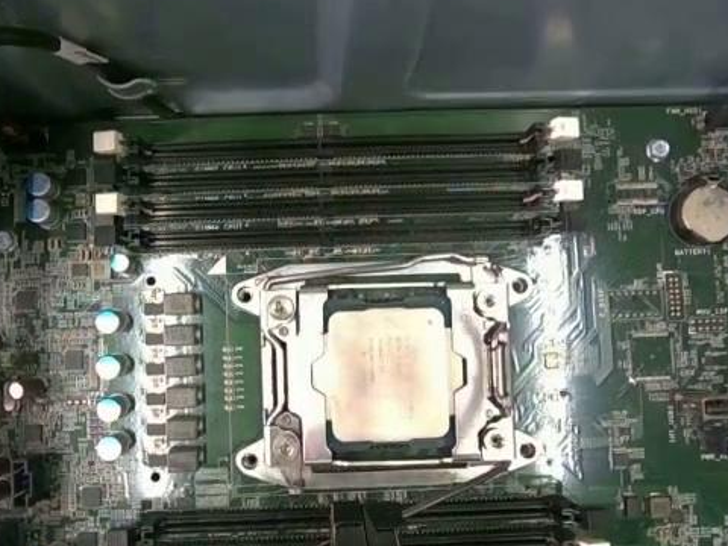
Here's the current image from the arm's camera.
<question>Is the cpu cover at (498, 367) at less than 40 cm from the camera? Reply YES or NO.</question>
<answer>YES.</answer>
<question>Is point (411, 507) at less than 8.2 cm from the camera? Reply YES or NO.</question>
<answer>NO.</answer>
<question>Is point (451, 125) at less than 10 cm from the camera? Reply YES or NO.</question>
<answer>NO.</answer>
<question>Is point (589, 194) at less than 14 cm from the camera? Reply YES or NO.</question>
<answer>NO.</answer>
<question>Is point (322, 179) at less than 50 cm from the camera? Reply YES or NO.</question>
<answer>YES.</answer>
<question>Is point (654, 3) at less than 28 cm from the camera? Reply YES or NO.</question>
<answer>YES.</answer>
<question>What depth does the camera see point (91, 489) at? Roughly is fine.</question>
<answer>About 19 cm.</answer>
